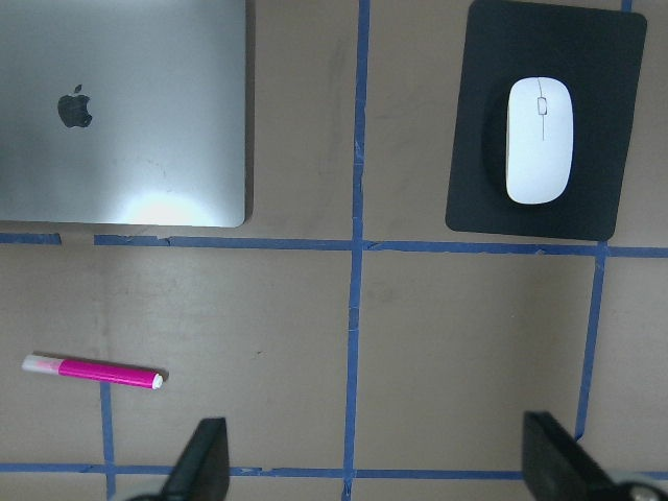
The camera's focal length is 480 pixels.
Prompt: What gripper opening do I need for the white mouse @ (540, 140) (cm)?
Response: 5.9 cm.

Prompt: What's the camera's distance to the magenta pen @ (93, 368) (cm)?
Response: 47.1 cm.

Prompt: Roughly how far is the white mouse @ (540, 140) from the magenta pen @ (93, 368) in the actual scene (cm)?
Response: 47.1 cm.

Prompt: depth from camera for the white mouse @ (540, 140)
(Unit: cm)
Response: 42.4 cm.

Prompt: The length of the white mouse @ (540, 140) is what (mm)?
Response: 112 mm.

